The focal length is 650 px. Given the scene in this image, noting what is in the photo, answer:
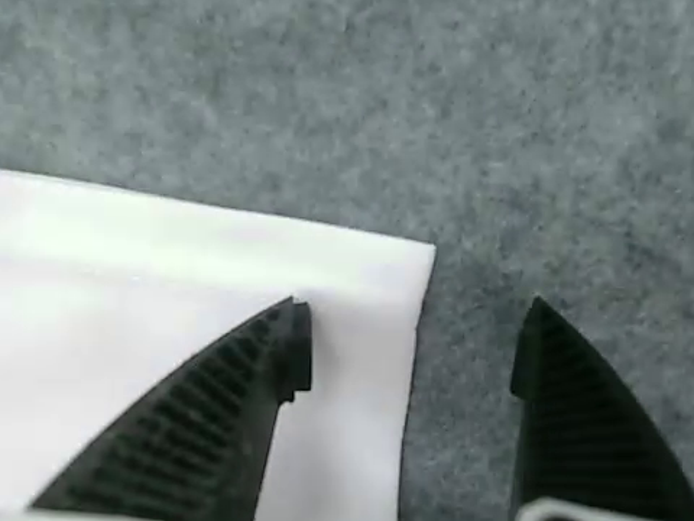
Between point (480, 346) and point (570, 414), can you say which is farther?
point (480, 346)

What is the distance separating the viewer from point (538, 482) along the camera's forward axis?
85 millimetres

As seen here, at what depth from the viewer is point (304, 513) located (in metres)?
0.136

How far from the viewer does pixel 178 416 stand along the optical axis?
0.318ft

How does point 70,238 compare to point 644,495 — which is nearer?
point 644,495

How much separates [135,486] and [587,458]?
5.9 cm

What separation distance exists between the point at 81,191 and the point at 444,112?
6.9cm

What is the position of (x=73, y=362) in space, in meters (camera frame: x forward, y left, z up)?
(0.131, 0.054, -0.020)

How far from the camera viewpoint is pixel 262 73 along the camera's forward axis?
0.382 ft

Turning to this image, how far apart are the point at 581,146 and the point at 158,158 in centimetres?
7.7

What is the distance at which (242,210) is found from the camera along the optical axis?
0.123m

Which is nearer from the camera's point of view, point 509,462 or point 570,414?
point 570,414

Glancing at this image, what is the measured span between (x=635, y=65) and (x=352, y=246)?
59 millimetres

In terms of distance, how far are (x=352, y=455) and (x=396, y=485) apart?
0.037 feet

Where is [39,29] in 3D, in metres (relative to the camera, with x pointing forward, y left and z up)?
(0.116, 0.055, 0.041)

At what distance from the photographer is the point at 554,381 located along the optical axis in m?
0.102

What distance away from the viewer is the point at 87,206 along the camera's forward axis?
123mm

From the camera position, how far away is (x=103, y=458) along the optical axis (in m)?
0.089

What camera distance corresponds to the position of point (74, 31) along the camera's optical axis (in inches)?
4.57

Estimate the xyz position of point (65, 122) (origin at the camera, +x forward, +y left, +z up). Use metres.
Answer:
(0.120, 0.051, 0.025)
